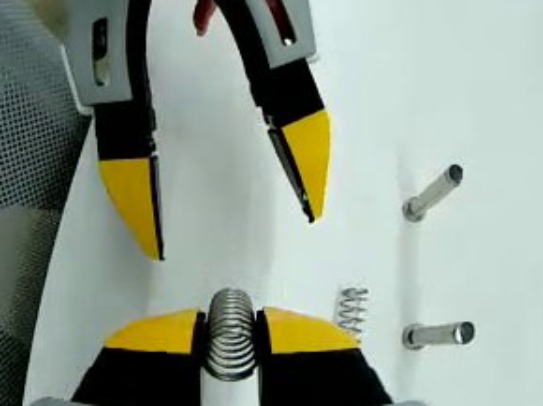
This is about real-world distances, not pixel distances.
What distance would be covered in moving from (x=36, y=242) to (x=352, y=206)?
220 millimetres

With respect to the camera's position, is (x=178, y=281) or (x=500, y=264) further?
(x=500, y=264)

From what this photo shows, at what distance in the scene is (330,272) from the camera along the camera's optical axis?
23.2 cm

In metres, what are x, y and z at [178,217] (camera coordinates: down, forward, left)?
(0.010, 0.234, 0.055)

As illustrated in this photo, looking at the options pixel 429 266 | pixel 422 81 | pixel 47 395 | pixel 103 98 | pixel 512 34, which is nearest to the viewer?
pixel 103 98

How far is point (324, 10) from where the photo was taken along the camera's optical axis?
304 millimetres

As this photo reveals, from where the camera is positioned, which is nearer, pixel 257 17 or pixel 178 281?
pixel 257 17

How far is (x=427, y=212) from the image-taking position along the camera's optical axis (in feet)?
0.821

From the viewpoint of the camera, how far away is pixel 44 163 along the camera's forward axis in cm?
25.1

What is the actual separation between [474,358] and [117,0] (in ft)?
0.910

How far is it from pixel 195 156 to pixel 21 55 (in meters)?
0.137

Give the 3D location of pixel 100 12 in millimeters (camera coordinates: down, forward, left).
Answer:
(-70, 125, 64)

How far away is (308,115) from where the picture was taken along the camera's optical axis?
0.496 ft

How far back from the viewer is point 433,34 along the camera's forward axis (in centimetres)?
30.8

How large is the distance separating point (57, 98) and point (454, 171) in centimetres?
26.1

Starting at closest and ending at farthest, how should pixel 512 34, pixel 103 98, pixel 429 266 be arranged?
pixel 103 98
pixel 429 266
pixel 512 34

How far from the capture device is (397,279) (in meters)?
0.234

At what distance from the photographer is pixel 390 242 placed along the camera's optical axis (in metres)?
0.242

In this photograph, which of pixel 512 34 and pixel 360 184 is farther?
pixel 512 34

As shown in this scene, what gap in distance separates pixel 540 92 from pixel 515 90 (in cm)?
3.4

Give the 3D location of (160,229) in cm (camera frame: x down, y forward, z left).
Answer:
(1.2, 16.1, 4.6)

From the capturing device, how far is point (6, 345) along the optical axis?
219 mm

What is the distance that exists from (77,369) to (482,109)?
0.341m
